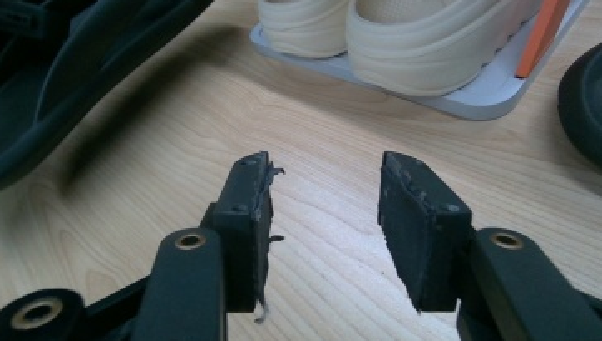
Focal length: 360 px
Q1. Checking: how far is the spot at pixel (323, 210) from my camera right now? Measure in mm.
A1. Depth: 220 millimetres.

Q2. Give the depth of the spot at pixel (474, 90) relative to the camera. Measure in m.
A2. 0.221 metres from the camera.

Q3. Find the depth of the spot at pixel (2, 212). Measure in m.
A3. 0.324 metres.

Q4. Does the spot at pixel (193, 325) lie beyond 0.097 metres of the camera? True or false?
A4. false

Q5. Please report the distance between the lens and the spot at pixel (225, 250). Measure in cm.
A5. Depth: 7.4 centimetres.

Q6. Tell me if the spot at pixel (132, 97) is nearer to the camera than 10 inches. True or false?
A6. false

